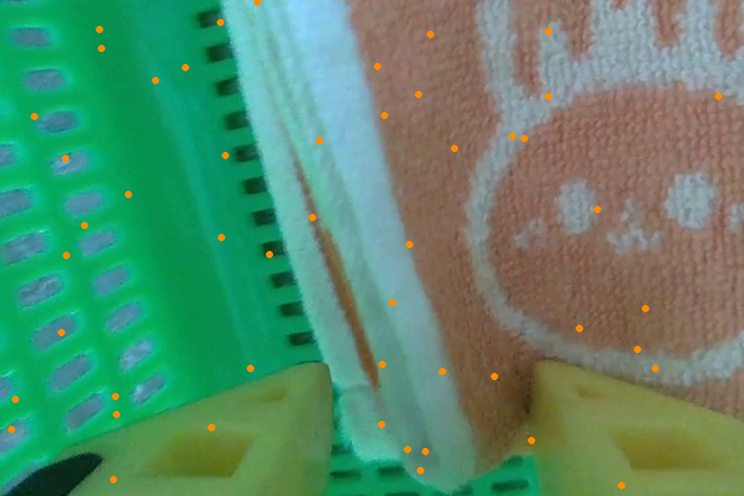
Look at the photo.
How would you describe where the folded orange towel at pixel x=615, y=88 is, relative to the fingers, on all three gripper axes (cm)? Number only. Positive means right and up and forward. [2.3, 5.0, 0.2]
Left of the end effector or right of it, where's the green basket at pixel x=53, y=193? left
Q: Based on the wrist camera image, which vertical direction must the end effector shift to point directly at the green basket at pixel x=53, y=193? up
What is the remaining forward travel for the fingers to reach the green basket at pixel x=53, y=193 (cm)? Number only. 1.5
